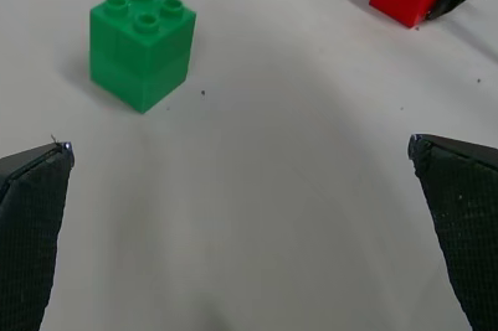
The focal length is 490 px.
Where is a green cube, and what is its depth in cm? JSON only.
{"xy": [140, 30], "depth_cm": 18.6}
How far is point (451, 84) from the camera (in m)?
0.27
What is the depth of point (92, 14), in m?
0.19
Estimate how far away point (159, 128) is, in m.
0.21
